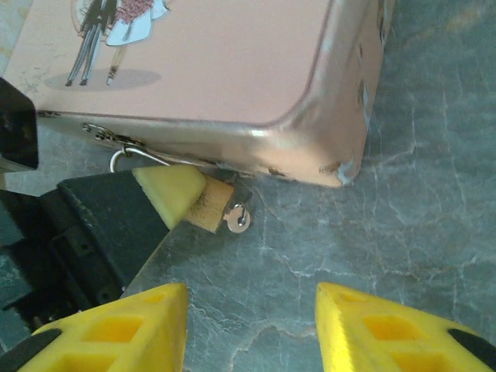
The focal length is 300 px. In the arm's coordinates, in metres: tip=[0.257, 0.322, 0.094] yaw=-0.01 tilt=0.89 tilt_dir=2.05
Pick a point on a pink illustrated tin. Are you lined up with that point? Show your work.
Pink illustrated tin: pixel (210, 70)
Where the gripper would land if it went straight down: (328, 288)
Gap right in the image ~ -0.015 m
Gap up in the image ~ 0.085 m
Image right, in the arm's axes = (cos(yaw), sin(yaw)) = (cos(-0.01), sin(-0.01)) = (1.000, -0.010)
Image up, in the arm's axes = (-sin(yaw), cos(yaw)) = (0.010, 1.000)
Move = gap right * image right + gap up * image up = -0.015 * (1.000, -0.010) + 0.085 * (0.010, 1.000) = (-0.014, 0.085) m
New position = tip + move = (0.257, 0.322) + (-0.014, 0.085) = (0.243, 0.407) m
Distance to move = sqrt((-0.014)**2 + 0.085**2) = 0.086 m
Lined up (within 0.02 m)? 0.086 >= 0.02, so no
